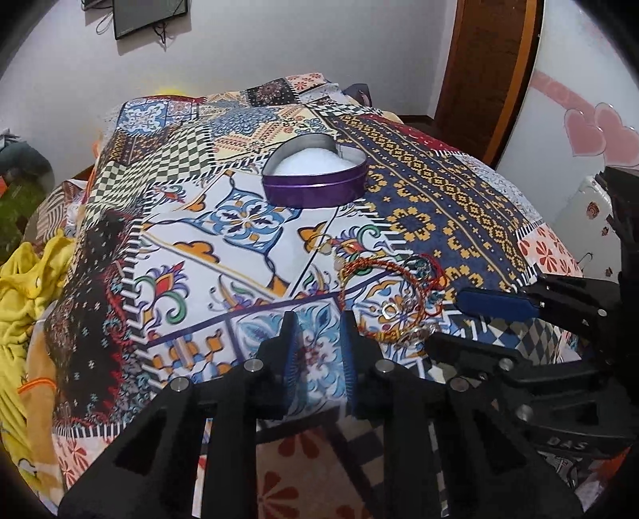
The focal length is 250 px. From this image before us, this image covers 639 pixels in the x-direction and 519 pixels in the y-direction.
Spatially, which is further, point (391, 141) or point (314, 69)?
point (314, 69)

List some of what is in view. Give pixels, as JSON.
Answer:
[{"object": "yellow cloth", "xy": [24, 287]}]

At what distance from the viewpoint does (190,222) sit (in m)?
0.180

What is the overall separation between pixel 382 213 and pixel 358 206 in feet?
0.077

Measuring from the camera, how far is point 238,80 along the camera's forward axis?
107.2 cm

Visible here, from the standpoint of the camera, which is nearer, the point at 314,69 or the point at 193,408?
the point at 193,408

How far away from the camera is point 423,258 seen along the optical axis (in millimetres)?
178

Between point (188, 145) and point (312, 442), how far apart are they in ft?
1.222

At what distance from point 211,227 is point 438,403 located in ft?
0.627

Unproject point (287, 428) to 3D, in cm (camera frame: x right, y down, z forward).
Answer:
(-1.6, 8.2, 9.6)

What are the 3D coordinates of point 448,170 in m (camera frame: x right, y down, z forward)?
(0.156, -0.106, 0.258)

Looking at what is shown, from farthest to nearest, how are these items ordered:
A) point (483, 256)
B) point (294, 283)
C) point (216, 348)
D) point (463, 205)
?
point (463, 205)
point (483, 256)
point (294, 283)
point (216, 348)

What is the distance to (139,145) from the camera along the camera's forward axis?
0.374 meters

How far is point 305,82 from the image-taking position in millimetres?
631

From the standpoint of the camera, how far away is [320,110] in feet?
1.173

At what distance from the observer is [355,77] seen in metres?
1.348

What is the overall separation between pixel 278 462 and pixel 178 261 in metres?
0.134

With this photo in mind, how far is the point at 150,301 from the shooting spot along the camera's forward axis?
0.124 meters
